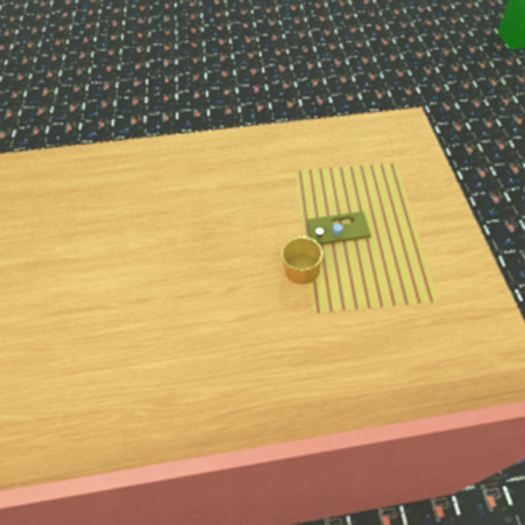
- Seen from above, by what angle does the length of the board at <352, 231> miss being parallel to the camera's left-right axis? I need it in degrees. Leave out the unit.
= 7
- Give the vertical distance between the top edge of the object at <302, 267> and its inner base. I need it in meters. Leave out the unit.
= 0.059
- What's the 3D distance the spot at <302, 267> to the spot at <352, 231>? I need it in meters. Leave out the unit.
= 0.152
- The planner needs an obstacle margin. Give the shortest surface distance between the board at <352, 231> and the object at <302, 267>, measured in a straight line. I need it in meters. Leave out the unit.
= 0.028
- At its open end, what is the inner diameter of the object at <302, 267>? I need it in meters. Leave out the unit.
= 0.084
